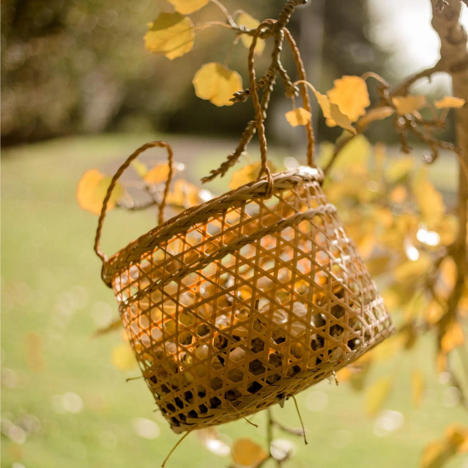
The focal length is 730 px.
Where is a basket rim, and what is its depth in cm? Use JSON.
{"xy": [205, 214], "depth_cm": 52.3}
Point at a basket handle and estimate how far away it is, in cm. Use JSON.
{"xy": [258, 105], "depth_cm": 55.4}
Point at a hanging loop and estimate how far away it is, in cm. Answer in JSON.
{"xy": [118, 177], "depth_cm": 62.6}
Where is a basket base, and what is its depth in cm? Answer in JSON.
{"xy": [277, 391], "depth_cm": 53.1}
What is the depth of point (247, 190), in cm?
52.2
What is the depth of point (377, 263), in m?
0.903
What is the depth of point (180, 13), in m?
0.623
